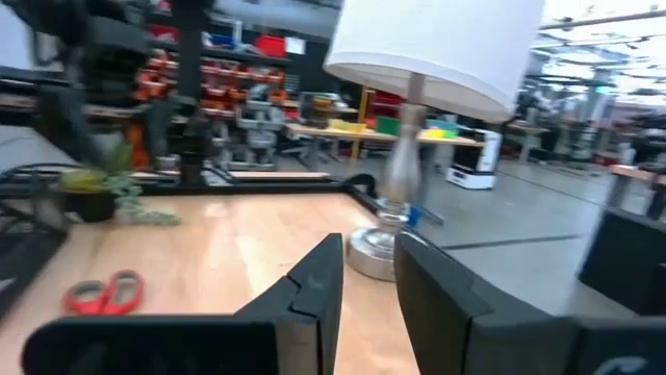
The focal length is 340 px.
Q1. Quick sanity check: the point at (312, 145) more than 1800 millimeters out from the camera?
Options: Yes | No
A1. Yes

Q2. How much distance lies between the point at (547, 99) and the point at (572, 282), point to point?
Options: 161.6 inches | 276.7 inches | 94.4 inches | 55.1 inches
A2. 161.6 inches

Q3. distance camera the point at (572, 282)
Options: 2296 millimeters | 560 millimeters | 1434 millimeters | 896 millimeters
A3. 2296 millimeters

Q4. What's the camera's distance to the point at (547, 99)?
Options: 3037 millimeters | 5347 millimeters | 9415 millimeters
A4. 5347 millimeters

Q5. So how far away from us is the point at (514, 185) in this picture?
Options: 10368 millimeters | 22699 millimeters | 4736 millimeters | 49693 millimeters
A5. 4736 millimeters

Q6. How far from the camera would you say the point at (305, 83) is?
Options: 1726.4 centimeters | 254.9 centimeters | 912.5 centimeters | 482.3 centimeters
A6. 482.3 centimeters

